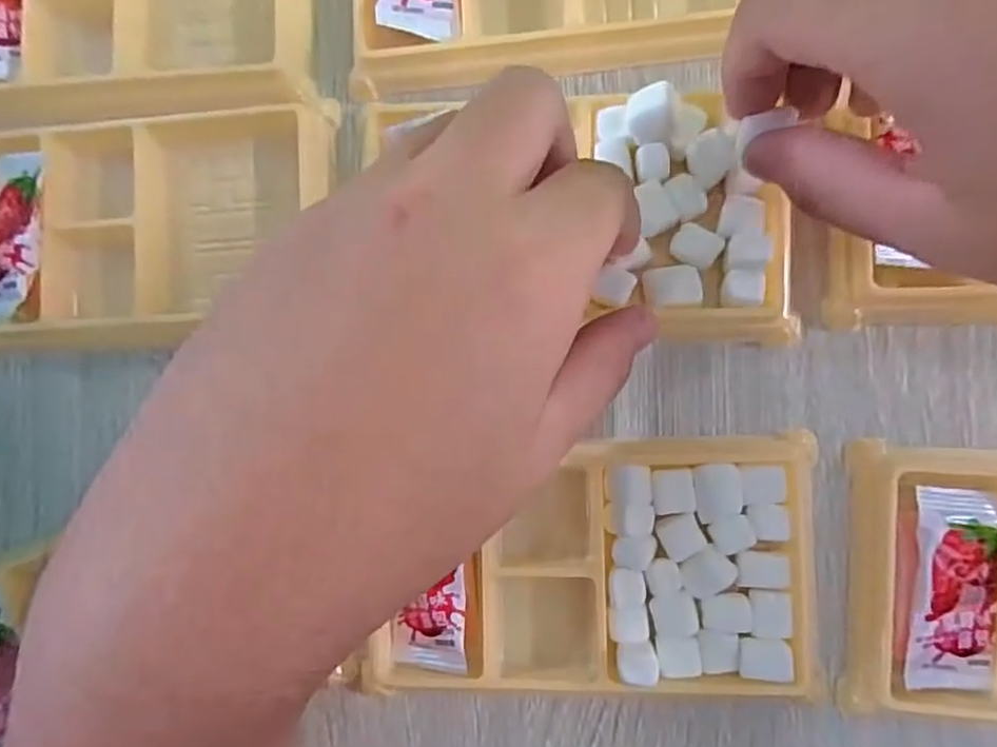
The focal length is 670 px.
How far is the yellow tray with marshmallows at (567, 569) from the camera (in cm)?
20.1
